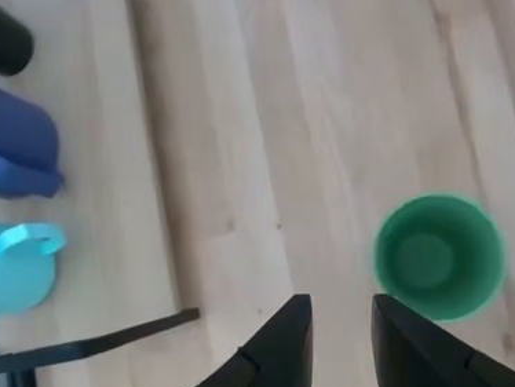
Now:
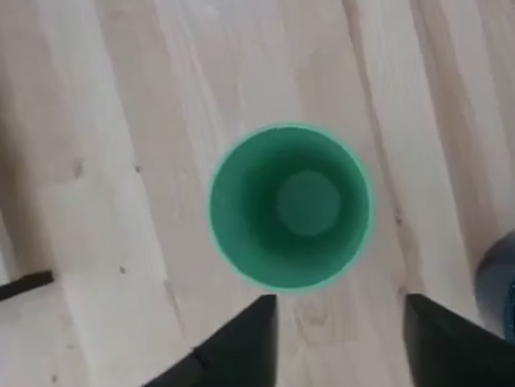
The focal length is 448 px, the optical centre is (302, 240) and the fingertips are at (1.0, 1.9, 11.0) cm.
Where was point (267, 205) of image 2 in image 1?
[392, 262]
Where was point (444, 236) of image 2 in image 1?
out of view
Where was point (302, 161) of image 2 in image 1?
[422, 226]
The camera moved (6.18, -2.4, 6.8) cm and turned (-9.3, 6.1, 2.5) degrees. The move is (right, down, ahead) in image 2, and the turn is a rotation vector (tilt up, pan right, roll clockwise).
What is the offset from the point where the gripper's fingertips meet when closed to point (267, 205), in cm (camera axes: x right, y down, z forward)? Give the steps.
Match in image 1: (392, 262)
Lens distortion: small
Without the rotation = (392, 262) rotated by (9.3, -6.1, -2.5) degrees = (343, 186)
Disparity in x = 343 - 267 = 76 px
Pixels from centre = 343 - 302 = 41 px
Depth = (focal length × move right - pixels from centre × move ahead) / disparity = (448 × 6.18 - 41 × 6.8) / 76 = (2768.64 - 278.8) / 76 = 2489.84 / 76 = 32.8 cm
Right of the camera = (x - centre x) × depth / focal length = (267 - 302) × 32.8 / 448 = -2.6 cm
Down from the camera = (y - centre y) × depth / focal length = (205 - 240) × 32.8 / 448 = -2.6 cm
From the fingertips = (right, down, depth) - fingertips = (-2.6, -2.6, 32.8) - (1.0, 1.9, 11.0) = (-3.6, -4.5, 21.8) cm
Would the fingertips close on that exact spot? no
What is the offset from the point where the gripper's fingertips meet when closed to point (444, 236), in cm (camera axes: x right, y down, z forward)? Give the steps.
Match in image 1: out of view, so can't triangulate
Depth by eye ≈ 34.0 cm
Right of the camera = (x - centre x) × depth / focal length = (444 - 302) × 34.0 / 448 = 10.8 cm
Down from the camera = (y - centre y) × depth / focal length = (236 - 240) × 34.0 / 448 = -0.3 cm
From the fingertips = (right, down, depth) - fingertips = (10.8, -0.3, 34.0) - (1.0, 1.9, 11.0) = (9.8, -2.2, 23.0) cm
Would the fingertips close on that exact spot? no
